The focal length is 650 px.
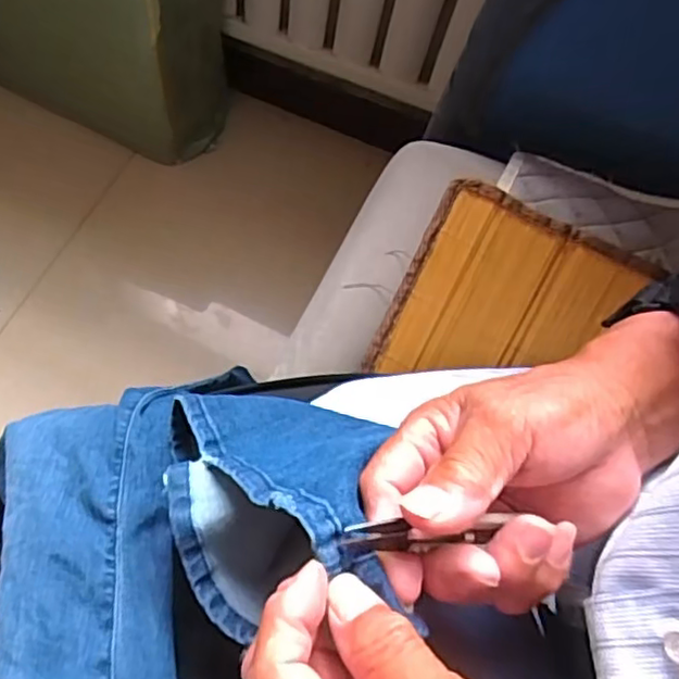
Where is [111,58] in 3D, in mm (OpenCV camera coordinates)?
(-347, -426, 904)

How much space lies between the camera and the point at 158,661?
1.280ft

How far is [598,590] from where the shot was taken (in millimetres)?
311

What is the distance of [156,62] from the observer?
34.44 inches

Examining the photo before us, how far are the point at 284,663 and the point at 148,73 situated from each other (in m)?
0.875

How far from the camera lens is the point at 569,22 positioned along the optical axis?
53.1 cm

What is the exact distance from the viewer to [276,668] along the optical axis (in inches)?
9.57

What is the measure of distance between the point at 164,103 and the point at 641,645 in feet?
2.990

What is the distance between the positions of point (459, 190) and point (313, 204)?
49.9cm

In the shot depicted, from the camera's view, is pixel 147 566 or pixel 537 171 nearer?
pixel 147 566

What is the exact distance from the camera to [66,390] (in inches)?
37.43

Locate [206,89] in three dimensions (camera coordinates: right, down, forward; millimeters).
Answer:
(-229, -424, 1044)

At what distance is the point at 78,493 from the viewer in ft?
1.454

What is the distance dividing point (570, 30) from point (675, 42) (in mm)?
80

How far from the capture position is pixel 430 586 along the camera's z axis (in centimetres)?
30.7

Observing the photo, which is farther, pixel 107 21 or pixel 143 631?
pixel 107 21

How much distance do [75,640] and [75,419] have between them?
0.530ft

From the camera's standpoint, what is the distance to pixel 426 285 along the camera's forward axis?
0.571m

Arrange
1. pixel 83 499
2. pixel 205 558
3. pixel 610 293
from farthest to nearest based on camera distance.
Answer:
pixel 610 293, pixel 83 499, pixel 205 558

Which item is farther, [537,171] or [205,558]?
[537,171]

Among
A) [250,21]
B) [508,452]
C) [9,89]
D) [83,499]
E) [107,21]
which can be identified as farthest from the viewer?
[9,89]

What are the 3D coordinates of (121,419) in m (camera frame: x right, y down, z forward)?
(-0.165, 0.058, 0.473)
